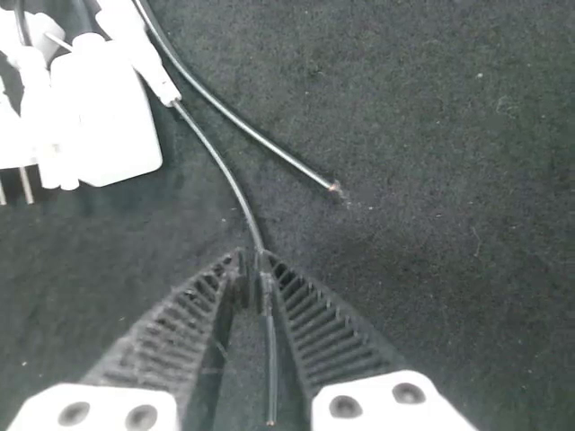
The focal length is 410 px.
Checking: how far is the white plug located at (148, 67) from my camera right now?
It's roughly 6.3 in from the lens.

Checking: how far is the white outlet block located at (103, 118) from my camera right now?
It's roughly 5.9 in from the lens.

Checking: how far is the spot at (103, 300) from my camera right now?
It's roughly 6.4 in from the lens.

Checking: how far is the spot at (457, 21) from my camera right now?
It's roughly 6.6 in from the lens.

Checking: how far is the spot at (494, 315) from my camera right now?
It's roughly 6.2 in from the lens.

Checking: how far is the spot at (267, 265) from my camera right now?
It's roughly 5.0 in from the lens.

